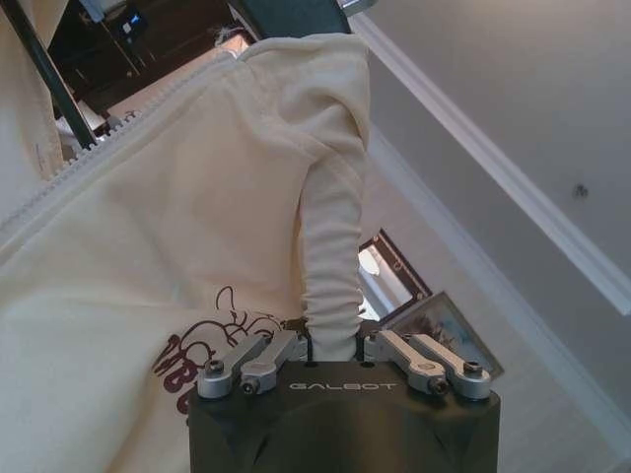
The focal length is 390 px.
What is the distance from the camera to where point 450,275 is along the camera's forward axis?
11.374 feet

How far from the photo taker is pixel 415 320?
11.010ft

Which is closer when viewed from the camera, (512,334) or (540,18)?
(540,18)

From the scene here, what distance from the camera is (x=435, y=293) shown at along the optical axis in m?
3.422

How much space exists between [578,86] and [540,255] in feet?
4.143

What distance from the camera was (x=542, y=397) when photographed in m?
3.071

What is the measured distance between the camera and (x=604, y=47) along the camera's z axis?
5.473 feet

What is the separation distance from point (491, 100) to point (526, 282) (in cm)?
151.6

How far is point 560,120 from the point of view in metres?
2.077

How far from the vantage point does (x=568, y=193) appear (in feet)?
7.638

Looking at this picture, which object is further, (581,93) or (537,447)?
(537,447)

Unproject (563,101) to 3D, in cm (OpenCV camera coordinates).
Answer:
(131.1, -72.2, 199.0)

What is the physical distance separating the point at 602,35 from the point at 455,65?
3.278 ft

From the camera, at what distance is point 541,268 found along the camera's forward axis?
2.806 meters

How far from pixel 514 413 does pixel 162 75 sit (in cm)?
515.2

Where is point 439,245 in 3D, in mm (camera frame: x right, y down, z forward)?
(1181, 58, 3566)

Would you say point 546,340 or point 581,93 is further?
point 546,340

